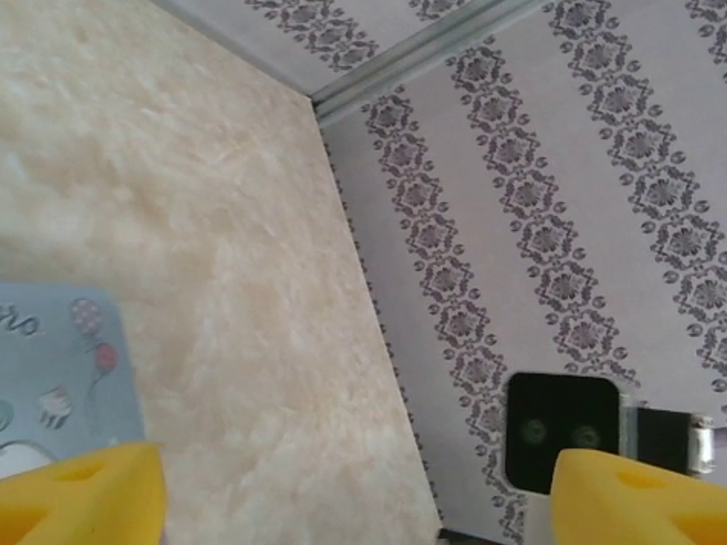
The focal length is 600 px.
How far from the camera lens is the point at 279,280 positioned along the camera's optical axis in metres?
0.556

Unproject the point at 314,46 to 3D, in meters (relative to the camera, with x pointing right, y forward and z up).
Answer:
(-0.061, 0.745, 0.283)

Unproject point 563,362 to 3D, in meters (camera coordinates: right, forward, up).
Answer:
(0.229, 0.694, -0.102)

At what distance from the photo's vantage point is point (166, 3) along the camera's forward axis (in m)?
0.582

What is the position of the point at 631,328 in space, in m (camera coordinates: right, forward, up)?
(0.294, 0.666, -0.061)

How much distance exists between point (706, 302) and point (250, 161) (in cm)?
49.5

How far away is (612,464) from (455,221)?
0.695 m

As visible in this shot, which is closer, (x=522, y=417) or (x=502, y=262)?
(x=522, y=417)

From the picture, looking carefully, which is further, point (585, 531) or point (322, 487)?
point (322, 487)

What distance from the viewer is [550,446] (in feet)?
0.675

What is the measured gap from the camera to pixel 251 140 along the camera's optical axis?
61.0cm

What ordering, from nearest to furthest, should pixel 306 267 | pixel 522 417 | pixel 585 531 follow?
pixel 585 531 → pixel 522 417 → pixel 306 267

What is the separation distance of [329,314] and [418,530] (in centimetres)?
23.3

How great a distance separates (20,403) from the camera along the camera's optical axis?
0.723ft

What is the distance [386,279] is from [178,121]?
0.376 meters

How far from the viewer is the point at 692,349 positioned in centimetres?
63.7

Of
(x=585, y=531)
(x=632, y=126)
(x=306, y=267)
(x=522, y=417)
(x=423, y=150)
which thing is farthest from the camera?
(x=423, y=150)

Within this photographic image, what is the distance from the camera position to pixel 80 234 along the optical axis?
0.371 m

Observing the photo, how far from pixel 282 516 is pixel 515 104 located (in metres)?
0.550

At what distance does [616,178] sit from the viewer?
0.686 meters

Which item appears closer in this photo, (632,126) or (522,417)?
(522,417)

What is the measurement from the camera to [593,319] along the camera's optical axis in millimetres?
685

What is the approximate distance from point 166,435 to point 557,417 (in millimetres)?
257
